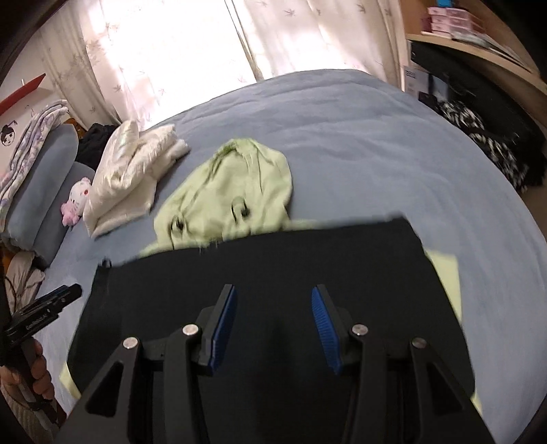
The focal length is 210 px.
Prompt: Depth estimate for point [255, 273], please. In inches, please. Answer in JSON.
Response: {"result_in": 9.5}

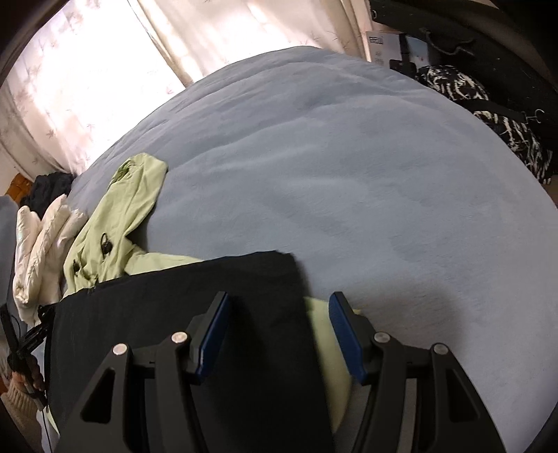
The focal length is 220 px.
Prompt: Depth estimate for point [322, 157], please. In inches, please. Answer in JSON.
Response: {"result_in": 7.3}

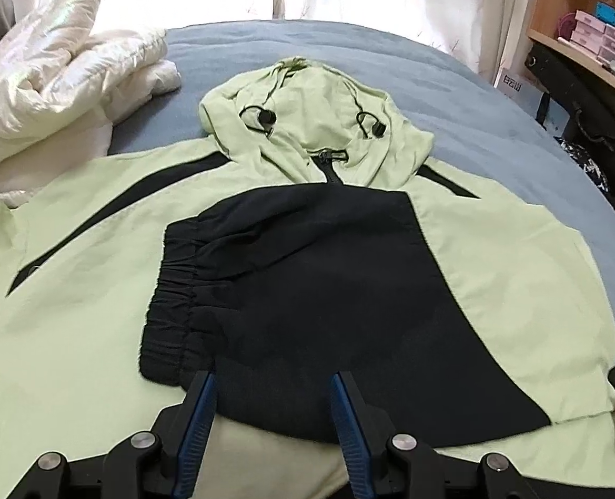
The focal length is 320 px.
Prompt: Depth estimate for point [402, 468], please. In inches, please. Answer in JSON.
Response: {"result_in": 2.5}

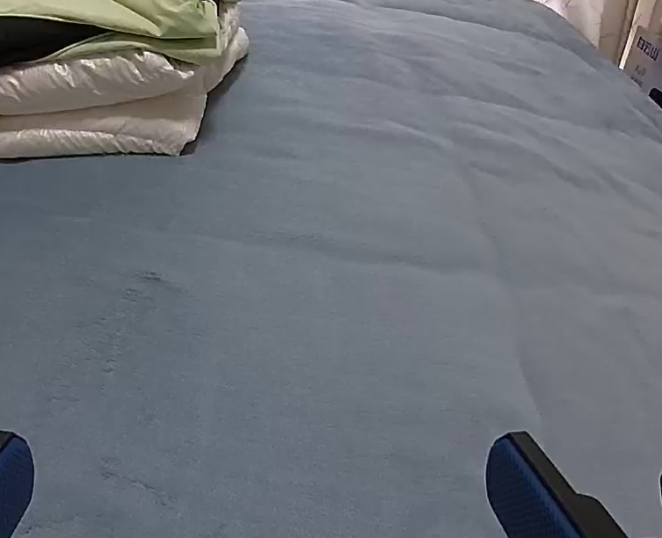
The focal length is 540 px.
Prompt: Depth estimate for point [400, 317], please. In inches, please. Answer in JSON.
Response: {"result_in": 14.9}

